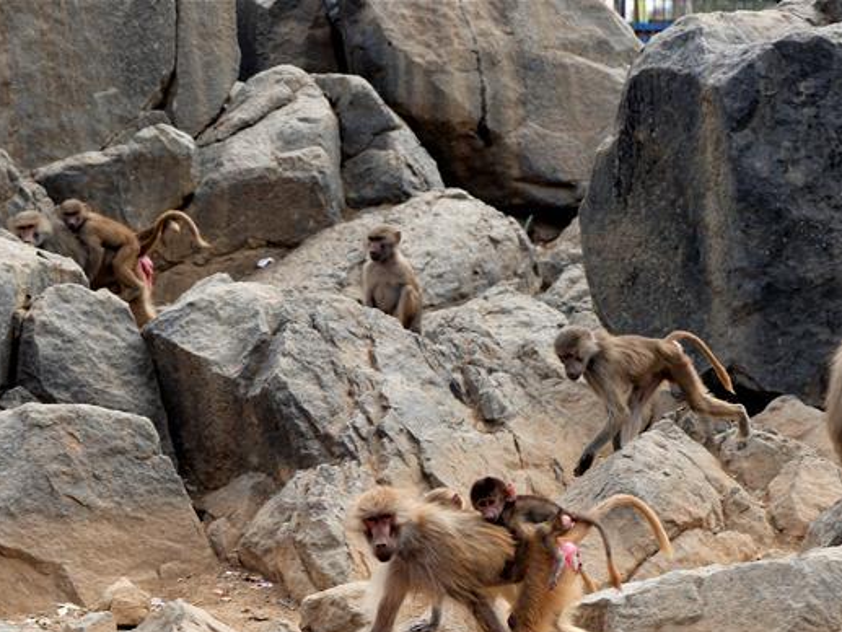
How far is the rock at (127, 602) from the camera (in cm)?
1765.6
